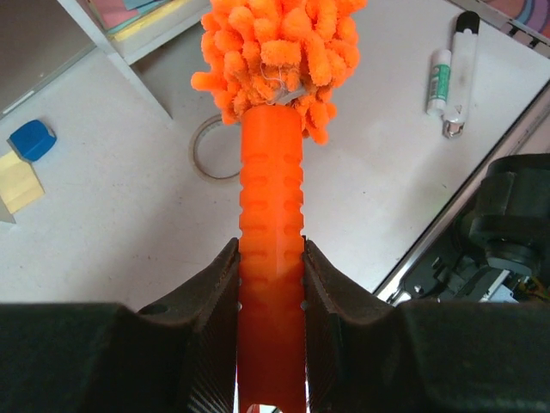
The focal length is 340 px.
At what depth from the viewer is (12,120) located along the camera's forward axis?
471 mm

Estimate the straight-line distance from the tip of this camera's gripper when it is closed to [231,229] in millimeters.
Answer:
258

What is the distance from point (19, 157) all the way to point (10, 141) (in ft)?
0.09

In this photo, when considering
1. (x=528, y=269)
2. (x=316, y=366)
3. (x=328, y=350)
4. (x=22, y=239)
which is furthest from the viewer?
(x=22, y=239)

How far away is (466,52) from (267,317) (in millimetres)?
433

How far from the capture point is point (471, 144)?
0.40m

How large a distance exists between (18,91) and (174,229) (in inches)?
12.14

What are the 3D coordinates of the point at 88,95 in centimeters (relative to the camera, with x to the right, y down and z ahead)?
(-26.0, -15.4, 46.7)

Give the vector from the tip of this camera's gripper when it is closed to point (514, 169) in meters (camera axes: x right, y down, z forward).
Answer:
(0.184, -0.045, 0.105)

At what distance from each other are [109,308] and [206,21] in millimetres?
128

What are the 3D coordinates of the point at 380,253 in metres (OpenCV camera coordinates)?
(0.118, 0.053, 0.379)

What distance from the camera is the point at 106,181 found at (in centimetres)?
43.5

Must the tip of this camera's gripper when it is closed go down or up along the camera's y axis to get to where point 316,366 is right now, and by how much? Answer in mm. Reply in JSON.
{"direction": "down", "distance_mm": 25}

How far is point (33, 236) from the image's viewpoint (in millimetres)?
428

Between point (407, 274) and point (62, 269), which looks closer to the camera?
point (407, 274)

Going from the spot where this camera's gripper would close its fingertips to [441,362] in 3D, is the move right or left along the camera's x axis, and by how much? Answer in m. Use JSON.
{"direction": "right", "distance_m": 0.018}

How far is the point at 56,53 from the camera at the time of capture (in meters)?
0.48

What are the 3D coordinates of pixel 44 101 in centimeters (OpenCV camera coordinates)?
(-32.7, -14.7, 47.3)

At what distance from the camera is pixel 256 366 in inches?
4.67

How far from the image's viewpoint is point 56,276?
0.41m

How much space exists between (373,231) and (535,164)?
0.561ft

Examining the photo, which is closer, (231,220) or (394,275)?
(394,275)

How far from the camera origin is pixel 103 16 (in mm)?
323

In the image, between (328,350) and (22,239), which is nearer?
(328,350)

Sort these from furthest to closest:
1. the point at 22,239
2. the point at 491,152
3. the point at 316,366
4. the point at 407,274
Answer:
the point at 22,239, the point at 491,152, the point at 407,274, the point at 316,366

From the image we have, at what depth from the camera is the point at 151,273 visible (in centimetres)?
40.1

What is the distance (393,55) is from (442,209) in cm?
20.7
